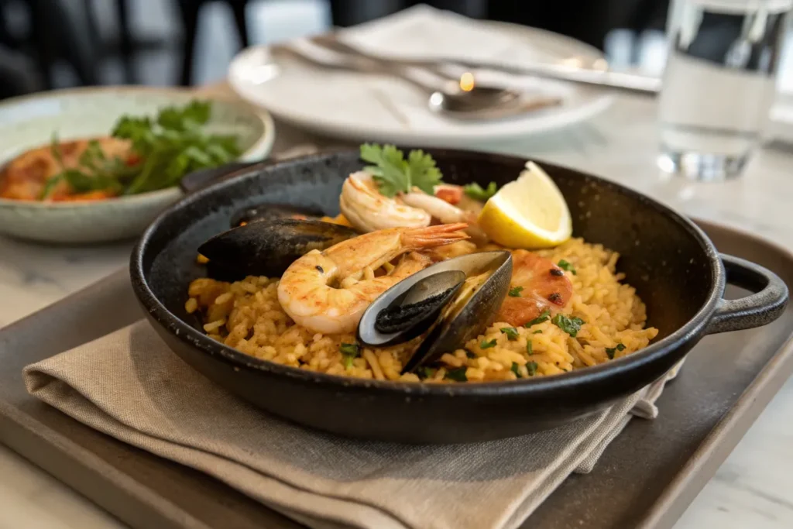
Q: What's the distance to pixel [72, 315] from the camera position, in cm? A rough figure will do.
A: 49 cm
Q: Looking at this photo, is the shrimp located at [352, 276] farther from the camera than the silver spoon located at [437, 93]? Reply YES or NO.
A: NO
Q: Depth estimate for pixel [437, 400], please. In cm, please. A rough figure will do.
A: 37 cm
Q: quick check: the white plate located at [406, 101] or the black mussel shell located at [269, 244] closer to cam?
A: the black mussel shell
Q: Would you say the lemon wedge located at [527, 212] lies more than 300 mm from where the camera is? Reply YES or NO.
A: YES
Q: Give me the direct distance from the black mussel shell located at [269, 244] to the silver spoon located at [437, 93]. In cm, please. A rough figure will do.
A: 31 cm
